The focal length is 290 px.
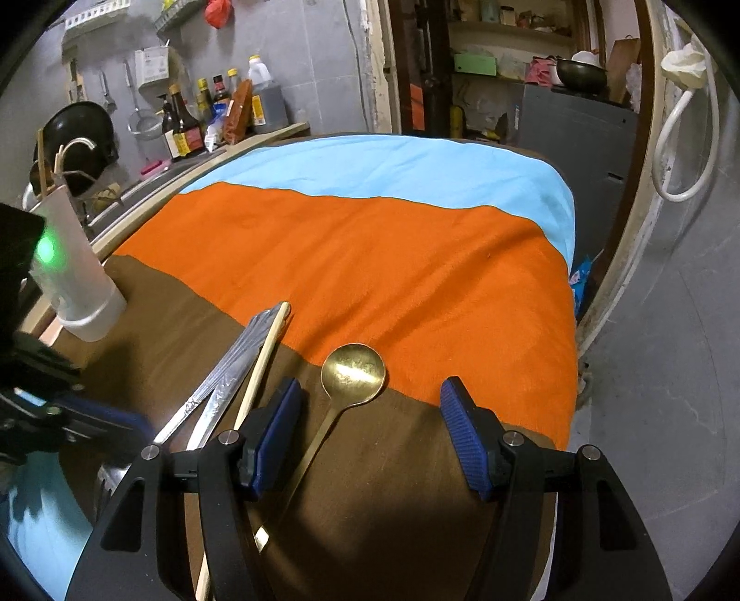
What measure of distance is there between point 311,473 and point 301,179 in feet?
0.948

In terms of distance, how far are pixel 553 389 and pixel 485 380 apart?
3.8 cm

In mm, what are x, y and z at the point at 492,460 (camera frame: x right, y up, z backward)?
(35, -42, -66)

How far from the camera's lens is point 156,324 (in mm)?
159

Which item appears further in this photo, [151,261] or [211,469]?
[151,261]

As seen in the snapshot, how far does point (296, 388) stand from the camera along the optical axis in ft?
0.356

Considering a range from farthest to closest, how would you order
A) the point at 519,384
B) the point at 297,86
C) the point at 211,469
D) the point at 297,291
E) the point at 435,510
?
1. the point at 297,86
2. the point at 297,291
3. the point at 519,384
4. the point at 435,510
5. the point at 211,469

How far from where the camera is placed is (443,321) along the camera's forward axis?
0.142 m

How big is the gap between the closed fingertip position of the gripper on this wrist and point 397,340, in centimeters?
2.6

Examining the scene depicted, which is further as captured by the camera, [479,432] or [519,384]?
[519,384]

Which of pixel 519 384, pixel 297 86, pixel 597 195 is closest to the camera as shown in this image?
pixel 519 384

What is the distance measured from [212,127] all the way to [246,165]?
502 millimetres

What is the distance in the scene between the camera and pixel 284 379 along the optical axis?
11.0 cm

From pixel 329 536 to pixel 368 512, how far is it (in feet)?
0.056

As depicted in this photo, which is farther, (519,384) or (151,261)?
(151,261)

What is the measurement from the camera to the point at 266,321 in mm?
147

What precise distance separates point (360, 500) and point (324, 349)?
7.3 cm

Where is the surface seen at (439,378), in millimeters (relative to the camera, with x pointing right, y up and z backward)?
(32, -31, -120)

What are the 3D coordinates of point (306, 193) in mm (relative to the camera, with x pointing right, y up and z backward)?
(-62, 117, -267)

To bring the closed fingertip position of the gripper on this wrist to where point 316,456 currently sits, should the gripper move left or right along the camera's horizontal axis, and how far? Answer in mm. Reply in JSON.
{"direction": "left", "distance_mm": 21}

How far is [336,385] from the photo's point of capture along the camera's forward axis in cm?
12.0

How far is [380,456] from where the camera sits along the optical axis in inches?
3.88

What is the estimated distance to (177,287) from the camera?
18.5cm

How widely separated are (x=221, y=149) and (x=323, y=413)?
0.807m

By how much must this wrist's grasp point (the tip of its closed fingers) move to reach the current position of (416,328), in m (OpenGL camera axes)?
(0.024, 0.027, -0.011)

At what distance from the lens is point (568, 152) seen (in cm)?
68.0

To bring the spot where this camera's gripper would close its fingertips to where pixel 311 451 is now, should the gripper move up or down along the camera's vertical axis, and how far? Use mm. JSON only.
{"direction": "down", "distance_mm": 20}
